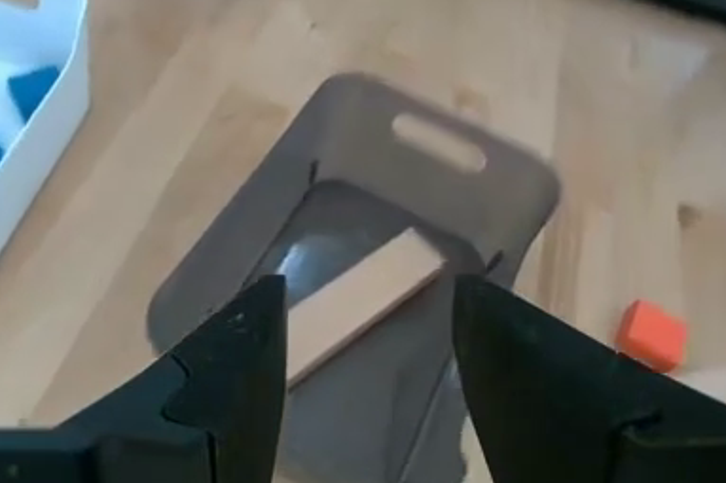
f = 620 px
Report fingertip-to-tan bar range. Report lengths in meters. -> 0.226 m
